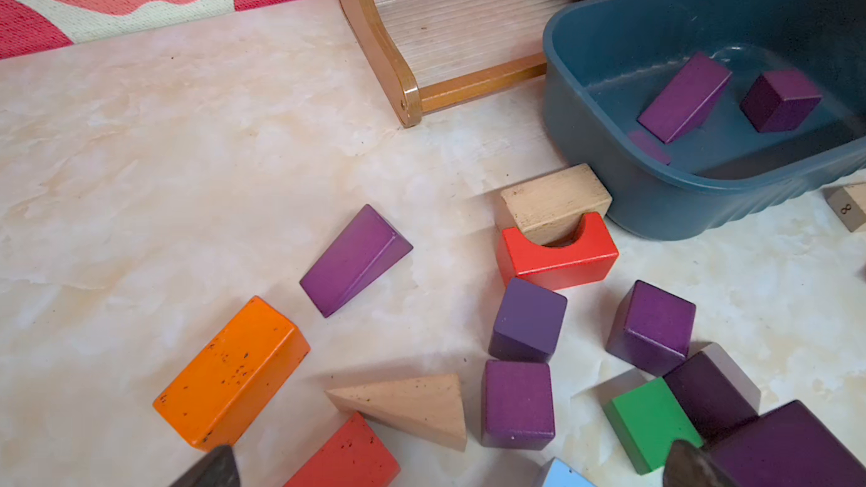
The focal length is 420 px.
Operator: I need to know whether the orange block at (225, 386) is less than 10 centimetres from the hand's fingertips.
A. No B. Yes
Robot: A.
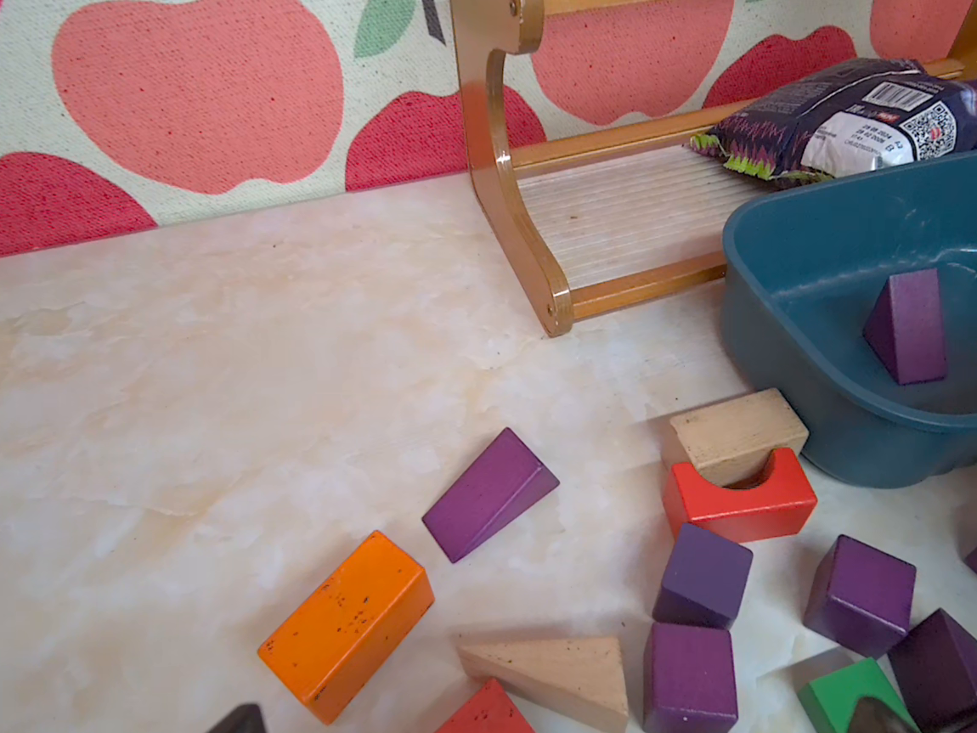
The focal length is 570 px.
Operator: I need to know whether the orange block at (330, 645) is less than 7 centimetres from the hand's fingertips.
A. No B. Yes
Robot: A.
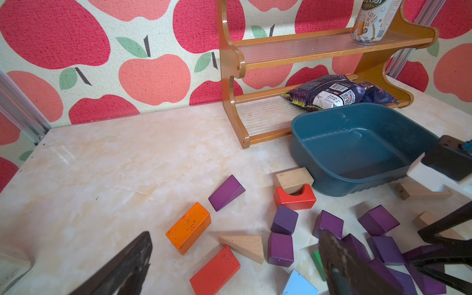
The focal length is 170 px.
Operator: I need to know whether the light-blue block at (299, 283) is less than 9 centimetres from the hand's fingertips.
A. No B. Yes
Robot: A.
